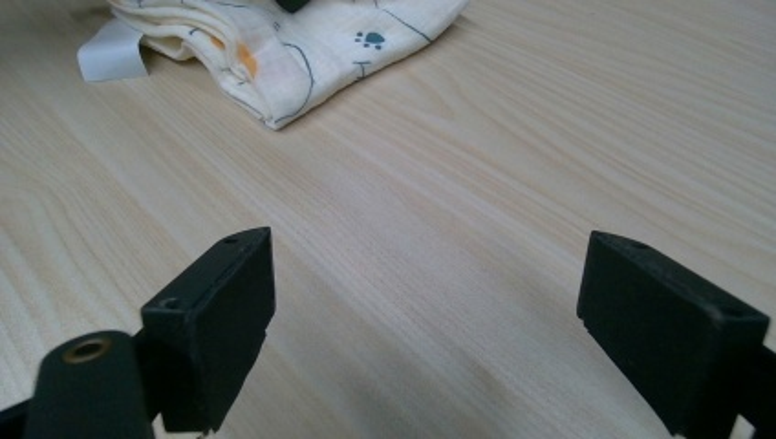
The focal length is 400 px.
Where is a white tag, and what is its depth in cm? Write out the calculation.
Position in the image: (112, 50)
Endpoints: (76, 54), (138, 46)
Size in pixels = √((138 − 76)² + (54 − 46)²) = 63 px
True size ≈ 2.8 cm
Depth = focal length × true size ÷ size in pixels = 400 × 2.8 ÷ 63 = 17.8 cm
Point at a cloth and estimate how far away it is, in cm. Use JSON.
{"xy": [302, 42], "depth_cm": 20.0}
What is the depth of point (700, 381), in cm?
6.5
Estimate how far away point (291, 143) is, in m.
0.179
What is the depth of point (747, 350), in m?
0.062
